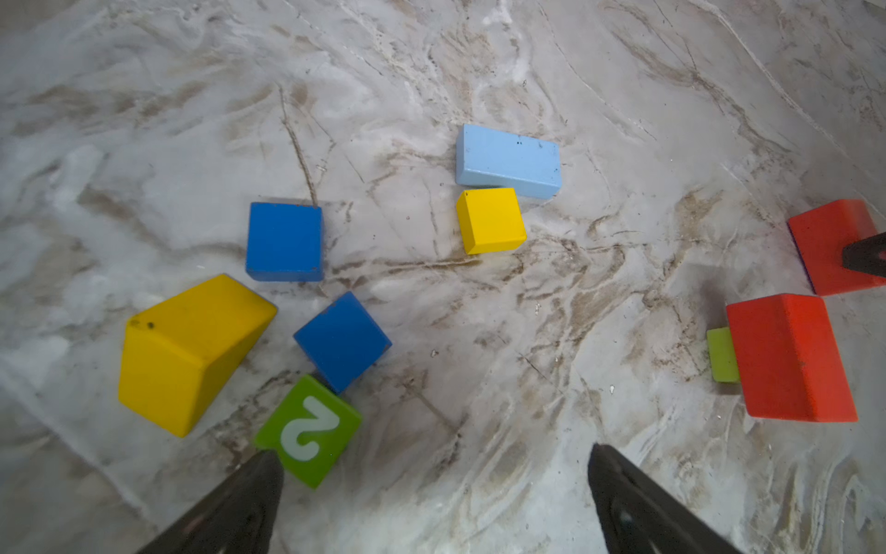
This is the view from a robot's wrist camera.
Which direction, left or right, aligns the end effector with the yellow block?
Answer:
left
End effector frame, image vertical: up or down toward the yellow block?
Answer:
up
What is the forward (approach-axis) distance from the jaw tips to the yellow block?
Answer:
~2.7 centimetres
What's the distance to the green cube from the camera position?
Answer:
~12.3 centimetres
Give the horizontal offset in the image from the fingertips to the green cube.
Answer:
left: 4.9 centimetres
